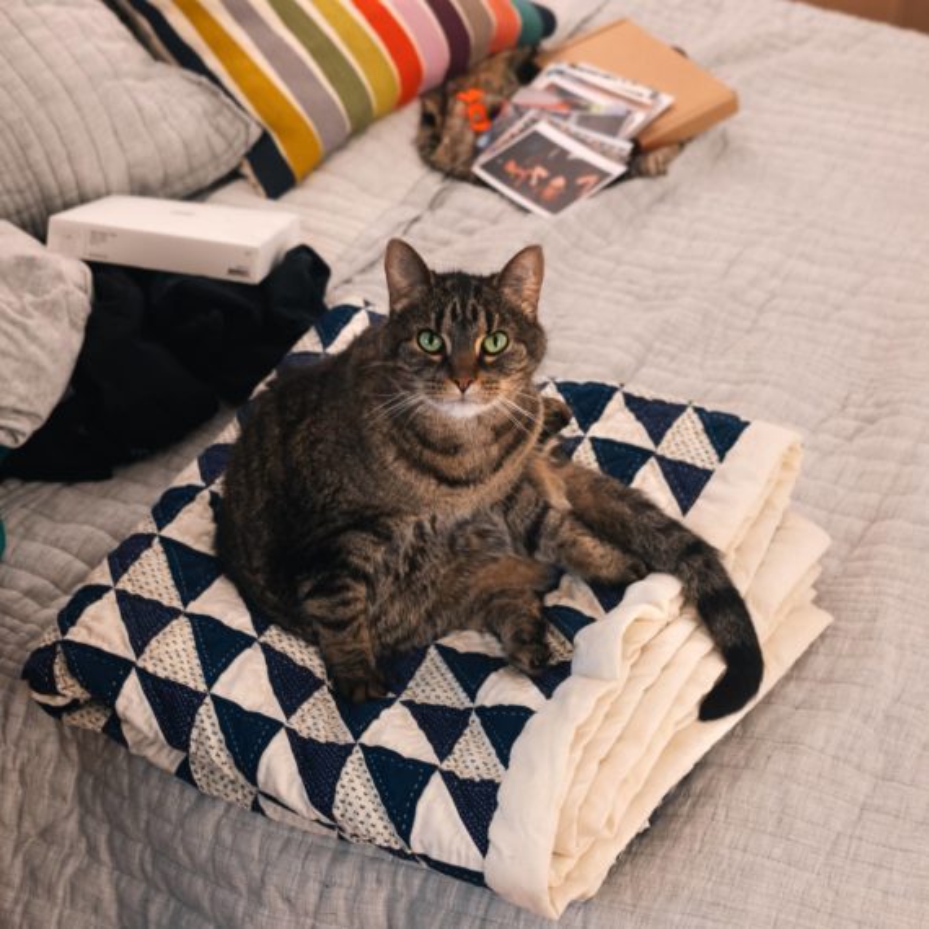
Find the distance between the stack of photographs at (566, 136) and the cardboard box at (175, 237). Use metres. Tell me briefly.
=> About 0.48 meters.
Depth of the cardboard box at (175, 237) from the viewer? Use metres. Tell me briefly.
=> About 1.51 meters.
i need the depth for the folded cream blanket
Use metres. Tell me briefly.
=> I'd estimate 1.19 meters.
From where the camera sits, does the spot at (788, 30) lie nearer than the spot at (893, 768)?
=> no
